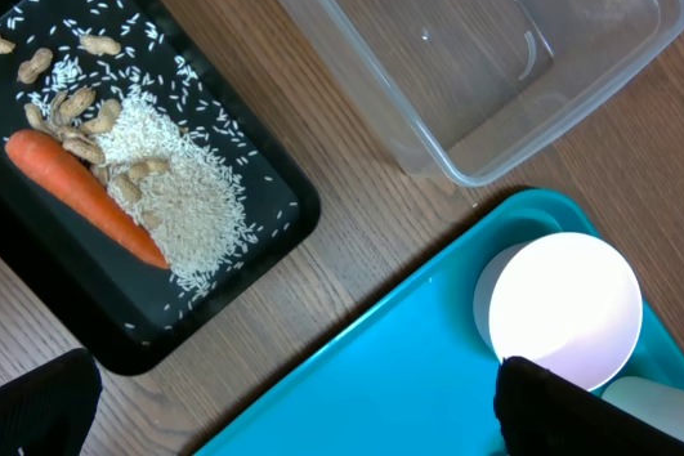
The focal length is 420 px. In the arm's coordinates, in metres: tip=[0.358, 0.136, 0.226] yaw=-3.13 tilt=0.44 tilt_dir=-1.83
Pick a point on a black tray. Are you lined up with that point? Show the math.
Black tray: at (84, 276)
Where the gripper would land: (259, 259)
Offset right in the image: about -0.130 m
Offset up in the image: about -0.012 m
Image right, in the arm's axes = (cos(yaw), sin(yaw)) = (cos(-3.13), sin(-3.13)) = (-1.000, -0.012)
Image up, in the arm's axes = (-sin(yaw), cos(yaw)) = (0.012, -1.000)
Move = offset right * image right + offset up * image up = -0.130 * (-1.000, -0.012) + (-0.012) * (0.012, -1.000) = (0.130, 0.014) m
Goal = tip + move = (0.358, 0.136) + (0.130, 0.014) = (0.488, 0.150) m
Length of the move = sqrt(0.130^2 + 0.014^2) = 0.131 m
Lined up (within 0.02 m)? 0.131 >= 0.02, so no
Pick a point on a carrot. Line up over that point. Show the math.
Carrot: at (47, 164)
Where the gripper would land: (259, 259)
Offset right in the image: about -0.144 m
Offset up in the image: about 0.067 m
Image right, in the arm's axes = (cos(yaw), sin(yaw)) = (cos(-3.13), sin(-3.13)) = (-1.000, -0.012)
Image up, in the arm's axes = (-sin(yaw), cos(yaw)) = (0.012, -1.000)
Move = offset right * image right + offset up * image up = -0.144 * (-1.000, -0.012) + 0.067 * (0.012, -1.000) = (0.145, -0.065) m
Goal = tip + move = (0.358, 0.136) + (0.145, -0.065) = (0.503, 0.071) m
Length of the move = sqrt(0.145^2 + (-0.065)^2) = 0.159 m
Lined up before the move (within 0.02 m)? 0.159 >= 0.02, so no
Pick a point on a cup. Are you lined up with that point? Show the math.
Cup: at (557, 303)
Where the gripper would land: (259, 259)
Offset right in the image: about 0.237 m
Offset up in the image: about -0.034 m
Image right, in the arm's axes = (cos(yaw), sin(yaw)) = (cos(-3.13), sin(-3.13)) = (-1.000, -0.012)
Image up, in the arm's axes = (-sin(yaw), cos(yaw)) = (0.012, -1.000)
Move = offset right * image right + offset up * image up = 0.237 * (-1.000, -0.012) + (-0.034) * (0.012, -1.000) = (-0.237, 0.031) m
Goal = tip + move = (0.358, 0.136) + (-0.237, 0.031) = (0.121, 0.167) m
Length of the move = sqrt((-0.237)^2 + 0.031^2) = 0.239 m
Lined up (within 0.02 m)? 0.239 >= 0.02, so no
